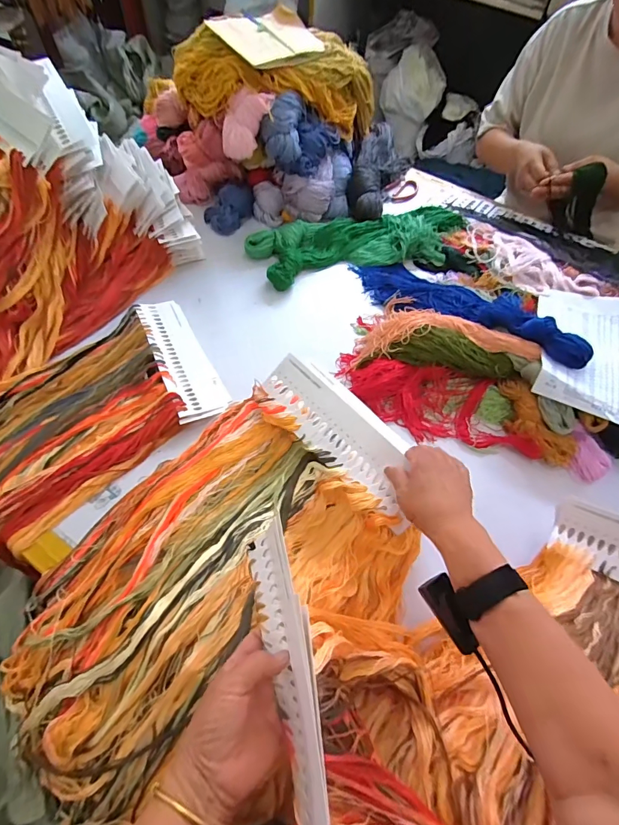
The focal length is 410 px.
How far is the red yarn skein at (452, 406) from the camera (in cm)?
70.3
